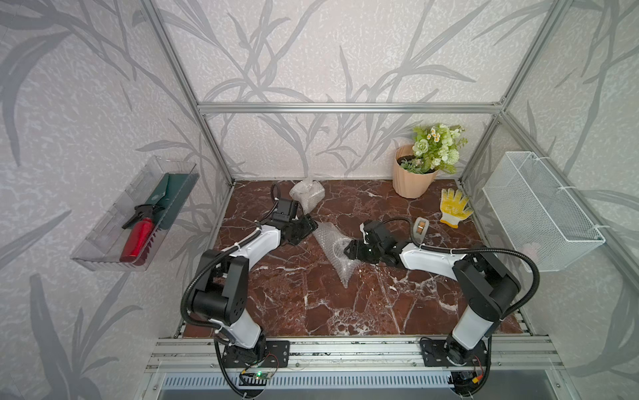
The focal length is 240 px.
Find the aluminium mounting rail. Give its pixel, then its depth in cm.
(387, 354), 76.2 cm
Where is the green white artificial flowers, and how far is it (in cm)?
(435, 147), 96.7 cm
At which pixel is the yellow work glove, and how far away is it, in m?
(452, 207), 1.110 m
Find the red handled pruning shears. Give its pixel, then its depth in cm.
(140, 225), 62.6 cm
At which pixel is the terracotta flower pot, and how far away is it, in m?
(403, 179), 1.052 m
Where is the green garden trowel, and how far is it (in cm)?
(172, 191), 76.1 cm
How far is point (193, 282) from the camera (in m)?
0.430
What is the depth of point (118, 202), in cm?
64.0
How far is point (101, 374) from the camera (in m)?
0.597
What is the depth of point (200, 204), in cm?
102.7
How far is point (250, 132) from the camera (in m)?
1.067
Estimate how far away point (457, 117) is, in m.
1.022
